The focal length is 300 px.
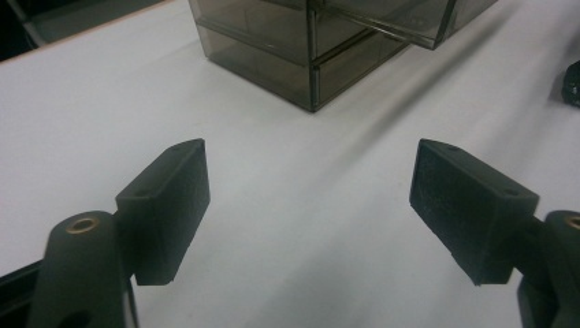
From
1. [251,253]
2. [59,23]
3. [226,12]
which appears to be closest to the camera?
[251,253]

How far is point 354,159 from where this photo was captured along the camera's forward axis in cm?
17.3

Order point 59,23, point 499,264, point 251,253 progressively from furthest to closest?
point 59,23
point 251,253
point 499,264

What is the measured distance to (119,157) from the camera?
19.1cm

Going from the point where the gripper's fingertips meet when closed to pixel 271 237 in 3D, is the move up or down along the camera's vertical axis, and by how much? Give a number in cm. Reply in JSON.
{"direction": "down", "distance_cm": 2.9}

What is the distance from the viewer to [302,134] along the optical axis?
192 mm

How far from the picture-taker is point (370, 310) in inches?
4.55

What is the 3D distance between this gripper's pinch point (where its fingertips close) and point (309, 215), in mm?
41

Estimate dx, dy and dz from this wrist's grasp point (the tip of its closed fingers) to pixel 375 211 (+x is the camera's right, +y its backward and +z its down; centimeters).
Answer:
(3.3, -3.5, 1.7)

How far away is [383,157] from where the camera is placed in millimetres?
172

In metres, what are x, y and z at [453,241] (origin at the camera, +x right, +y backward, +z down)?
(0.047, -0.084, 0.022)

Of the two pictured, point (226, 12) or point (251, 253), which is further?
point (226, 12)

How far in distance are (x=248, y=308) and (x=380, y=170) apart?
99 millimetres

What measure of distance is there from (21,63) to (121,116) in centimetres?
18.3

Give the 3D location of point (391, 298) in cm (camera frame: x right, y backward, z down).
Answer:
(4.1, -11.8, 5.4)

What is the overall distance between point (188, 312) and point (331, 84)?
0.16 metres

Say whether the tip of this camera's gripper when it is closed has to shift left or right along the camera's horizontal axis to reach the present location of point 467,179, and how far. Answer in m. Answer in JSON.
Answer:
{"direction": "right", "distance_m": 0.036}

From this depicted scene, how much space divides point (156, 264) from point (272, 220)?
0.08 metres

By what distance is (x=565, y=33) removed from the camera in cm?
25.1

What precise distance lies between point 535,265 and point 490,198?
16 mm

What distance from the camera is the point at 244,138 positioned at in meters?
0.19

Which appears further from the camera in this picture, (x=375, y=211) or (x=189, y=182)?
(x=375, y=211)

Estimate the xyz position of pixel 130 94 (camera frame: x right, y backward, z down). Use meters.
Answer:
(-0.131, -0.244, -0.057)

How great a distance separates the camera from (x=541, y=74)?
8.46 inches

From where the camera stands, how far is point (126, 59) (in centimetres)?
29.2

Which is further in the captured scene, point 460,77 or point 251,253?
point 460,77
